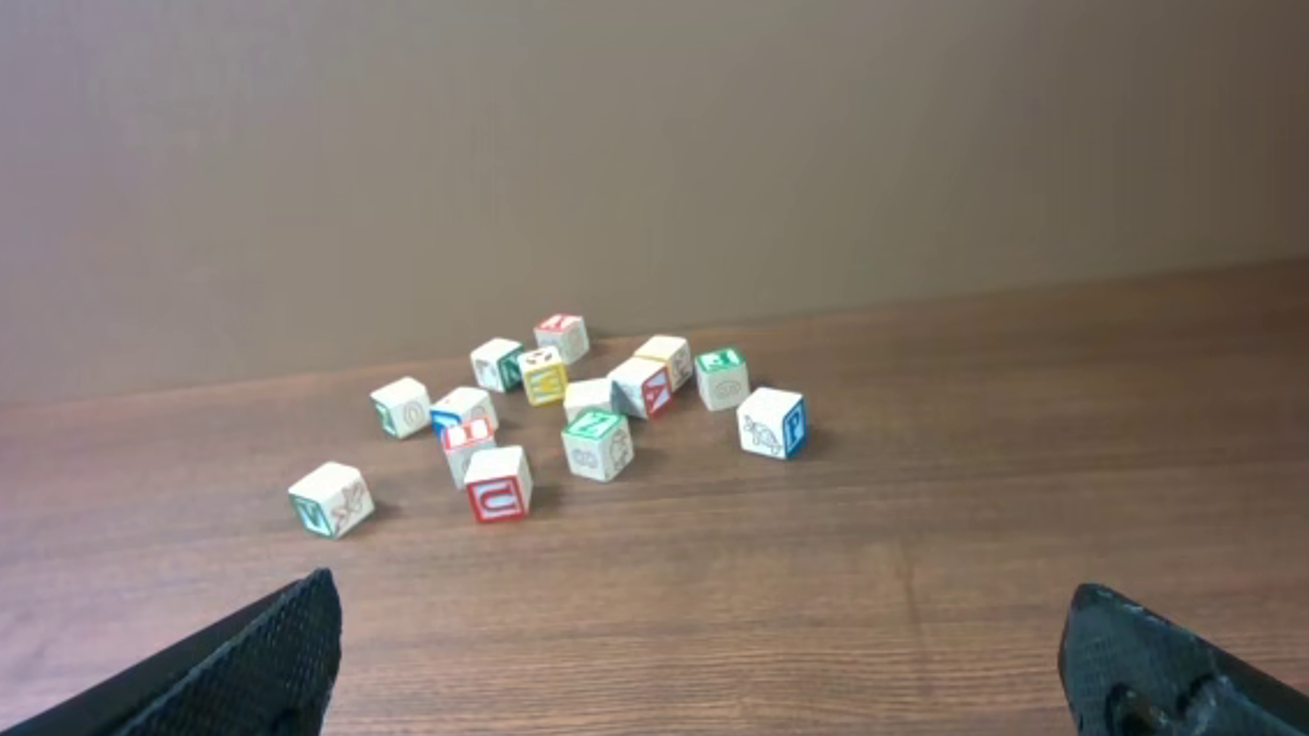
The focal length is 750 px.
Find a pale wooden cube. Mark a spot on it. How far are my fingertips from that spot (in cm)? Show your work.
Where the fingertips would meet: at (699, 618), depth: about 9.5 cm
Pale wooden cube: at (331, 494), depth: about 43.3 cm
Ahead = object depth - fingertip depth = 43.3 - 9.5 = 33.8 cm
Right of the fingertips: about -21.5 cm
Down from the fingertips: about 5.3 cm
Distance = sqrt(ahead^2 + right^2 + down^2) = sqrt(33.8^2 + (-21.5)^2 + 5.3^2) = 40.4 cm
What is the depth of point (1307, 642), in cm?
29.0
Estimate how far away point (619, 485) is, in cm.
44.8
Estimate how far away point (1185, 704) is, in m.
0.072
